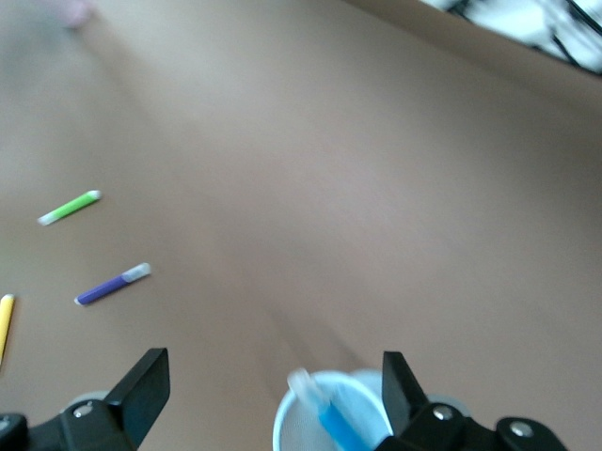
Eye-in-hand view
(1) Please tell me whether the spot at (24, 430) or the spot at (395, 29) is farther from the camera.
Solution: the spot at (395, 29)
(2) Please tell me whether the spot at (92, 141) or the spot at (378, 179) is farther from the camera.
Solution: the spot at (92, 141)
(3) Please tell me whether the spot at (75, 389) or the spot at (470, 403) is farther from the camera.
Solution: the spot at (75, 389)
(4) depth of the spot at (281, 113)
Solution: 18.4 inches
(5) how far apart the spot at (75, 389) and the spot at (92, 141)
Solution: 16.0 inches
